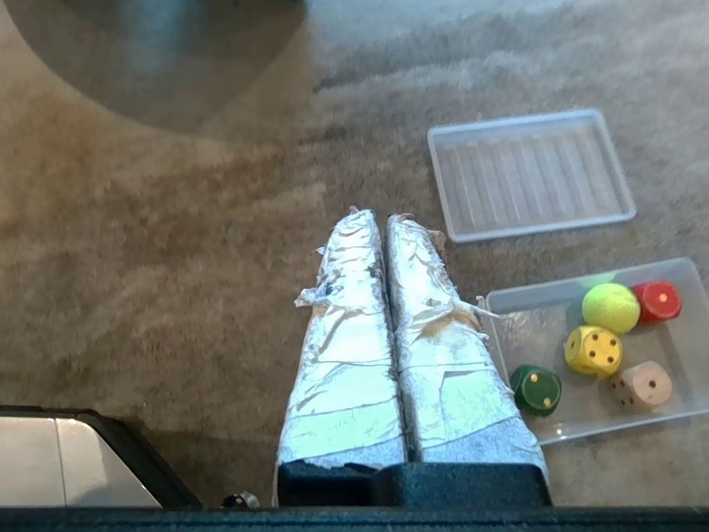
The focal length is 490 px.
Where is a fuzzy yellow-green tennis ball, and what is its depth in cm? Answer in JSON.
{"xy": [610, 304], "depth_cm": 61.0}
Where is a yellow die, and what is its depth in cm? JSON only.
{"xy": [593, 346], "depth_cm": 60.1}
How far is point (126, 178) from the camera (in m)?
0.748
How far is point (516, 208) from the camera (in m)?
0.714
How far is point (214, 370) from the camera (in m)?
0.656
